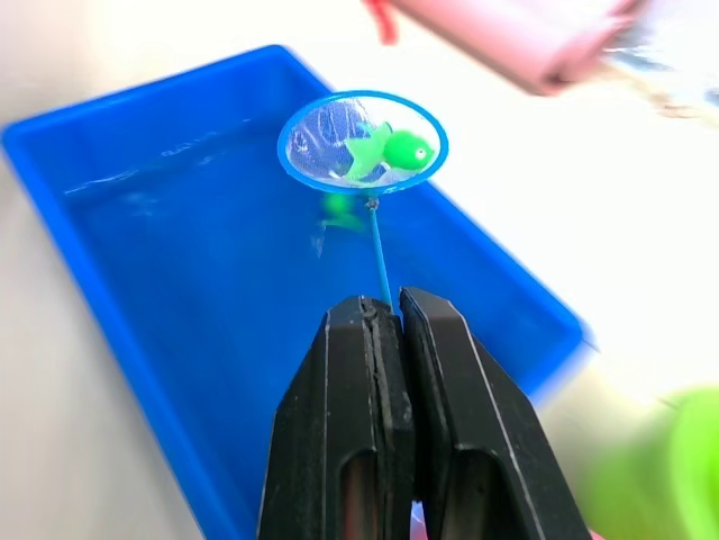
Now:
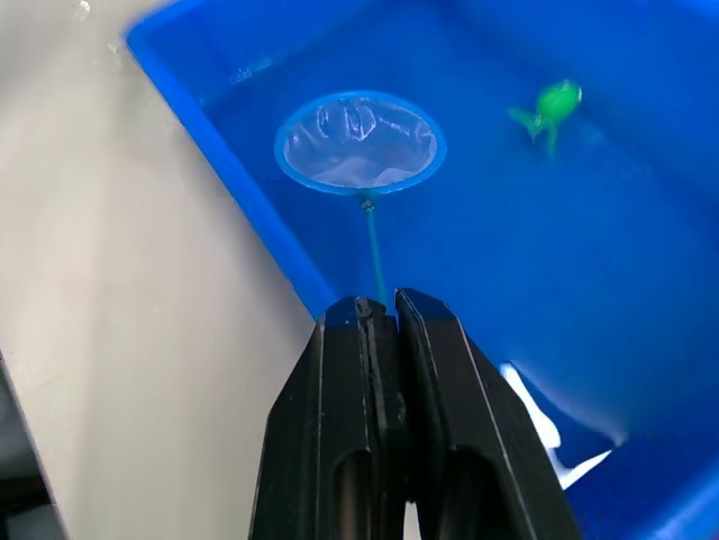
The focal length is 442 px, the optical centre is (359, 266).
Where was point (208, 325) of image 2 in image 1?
[58, 392]
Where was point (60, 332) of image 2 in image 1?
out of view
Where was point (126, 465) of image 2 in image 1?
out of view
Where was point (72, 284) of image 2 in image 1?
out of view
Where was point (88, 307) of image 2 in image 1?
out of view
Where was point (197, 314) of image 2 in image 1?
[46, 381]
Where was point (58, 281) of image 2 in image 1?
out of view
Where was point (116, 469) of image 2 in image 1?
out of view
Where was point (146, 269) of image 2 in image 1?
out of view
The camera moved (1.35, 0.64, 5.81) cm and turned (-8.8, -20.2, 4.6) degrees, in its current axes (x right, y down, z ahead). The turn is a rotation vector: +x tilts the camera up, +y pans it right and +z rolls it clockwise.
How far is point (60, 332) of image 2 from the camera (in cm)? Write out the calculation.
In image 1: out of view, so can't triangulate
Estimated depth ~ 25.2 cm
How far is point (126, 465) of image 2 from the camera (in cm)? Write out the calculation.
In image 1: out of view, so can't triangulate
Estimated depth ~ 21.5 cm
